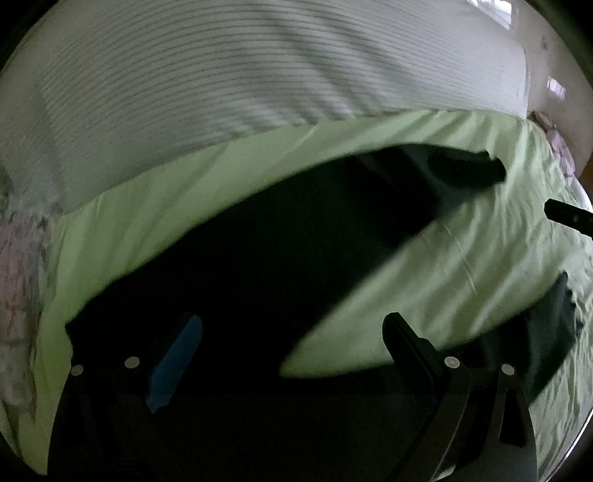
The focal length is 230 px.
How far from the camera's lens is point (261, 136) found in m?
0.315

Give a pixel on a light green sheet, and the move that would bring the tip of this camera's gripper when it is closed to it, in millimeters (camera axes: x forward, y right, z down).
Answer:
(463, 259), offset (80, 199, -18)

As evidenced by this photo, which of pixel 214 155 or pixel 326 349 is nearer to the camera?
pixel 326 349

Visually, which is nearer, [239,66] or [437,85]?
[239,66]

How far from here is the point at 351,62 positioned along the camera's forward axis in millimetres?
246

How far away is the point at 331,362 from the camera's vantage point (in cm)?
19.8

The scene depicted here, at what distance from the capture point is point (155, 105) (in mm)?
228

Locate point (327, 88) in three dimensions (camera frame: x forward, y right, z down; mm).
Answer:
(282, 53, -235)

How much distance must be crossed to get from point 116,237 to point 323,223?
1.026 ft

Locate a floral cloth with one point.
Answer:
(22, 267)

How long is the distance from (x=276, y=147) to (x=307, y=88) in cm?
10.4

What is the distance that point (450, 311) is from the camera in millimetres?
195

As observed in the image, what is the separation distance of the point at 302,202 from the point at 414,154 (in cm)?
17.8

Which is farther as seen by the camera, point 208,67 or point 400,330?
point 208,67

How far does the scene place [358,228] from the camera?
24.4cm

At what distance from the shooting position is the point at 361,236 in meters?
0.241

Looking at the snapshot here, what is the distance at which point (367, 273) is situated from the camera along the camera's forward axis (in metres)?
0.227

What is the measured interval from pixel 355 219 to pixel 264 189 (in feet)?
0.385

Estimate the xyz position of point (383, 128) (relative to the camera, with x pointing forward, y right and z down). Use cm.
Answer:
(32.3, 15.1, -19.5)
